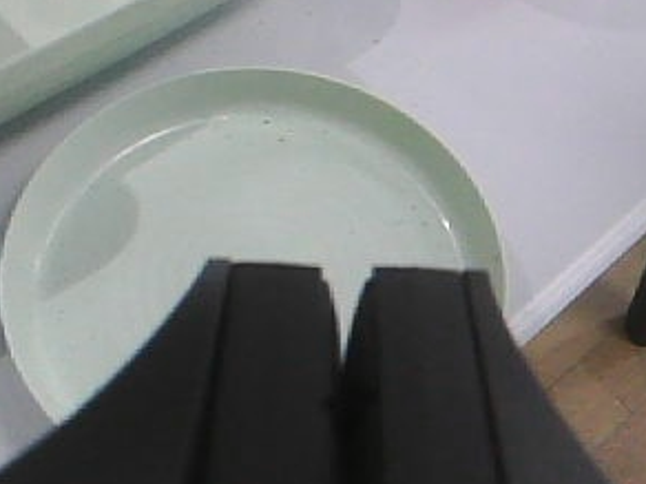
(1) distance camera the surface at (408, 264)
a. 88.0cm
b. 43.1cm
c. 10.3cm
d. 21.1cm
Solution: b
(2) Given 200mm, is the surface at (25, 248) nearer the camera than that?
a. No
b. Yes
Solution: a
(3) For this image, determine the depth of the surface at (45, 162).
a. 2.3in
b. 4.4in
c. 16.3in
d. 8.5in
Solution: c
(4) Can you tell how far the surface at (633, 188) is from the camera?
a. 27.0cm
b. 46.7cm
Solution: b
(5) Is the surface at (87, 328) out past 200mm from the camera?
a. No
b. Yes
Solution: b
